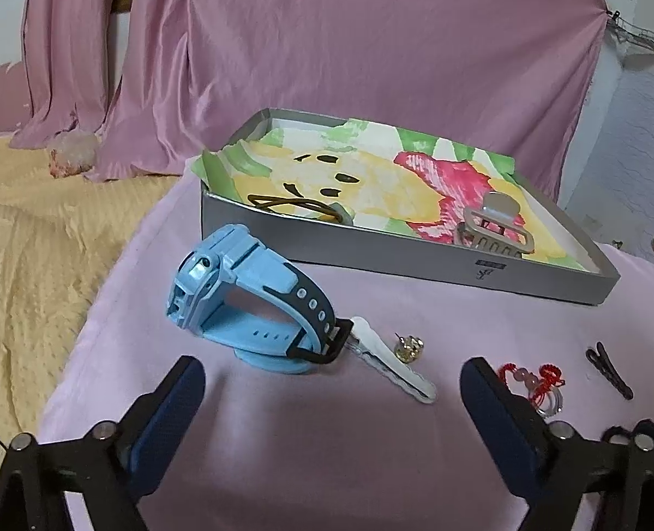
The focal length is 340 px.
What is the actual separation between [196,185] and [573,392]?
0.316 metres

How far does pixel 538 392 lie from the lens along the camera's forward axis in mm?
148

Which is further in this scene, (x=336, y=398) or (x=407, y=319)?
(x=407, y=319)

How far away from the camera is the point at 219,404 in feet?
0.409

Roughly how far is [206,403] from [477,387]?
0.103 m

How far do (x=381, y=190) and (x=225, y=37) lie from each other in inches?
30.81

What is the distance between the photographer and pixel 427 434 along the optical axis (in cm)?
13.2

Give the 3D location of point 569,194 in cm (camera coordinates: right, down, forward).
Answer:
(110.3, -32.8, 121.3)

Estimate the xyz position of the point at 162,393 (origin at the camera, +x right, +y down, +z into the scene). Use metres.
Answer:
(-0.046, 0.035, 0.080)

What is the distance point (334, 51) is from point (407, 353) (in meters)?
0.938

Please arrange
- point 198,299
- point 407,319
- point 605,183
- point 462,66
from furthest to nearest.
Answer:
point 605,183, point 462,66, point 407,319, point 198,299

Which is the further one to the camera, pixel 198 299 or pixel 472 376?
pixel 198 299

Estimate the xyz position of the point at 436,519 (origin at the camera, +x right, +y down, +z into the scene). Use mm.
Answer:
(43, 100, 99)

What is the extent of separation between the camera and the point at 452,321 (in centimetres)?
19.1

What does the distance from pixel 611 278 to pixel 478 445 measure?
209mm

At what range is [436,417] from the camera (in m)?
0.139

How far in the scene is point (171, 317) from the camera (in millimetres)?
136

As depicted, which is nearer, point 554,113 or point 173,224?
point 173,224

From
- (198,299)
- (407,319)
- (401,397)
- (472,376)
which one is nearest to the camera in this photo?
(472,376)

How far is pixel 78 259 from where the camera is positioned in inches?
19.85

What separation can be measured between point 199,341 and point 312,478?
0.080 meters

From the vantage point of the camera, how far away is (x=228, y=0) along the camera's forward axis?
685 mm

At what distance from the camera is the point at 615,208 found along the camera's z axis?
0.968 meters
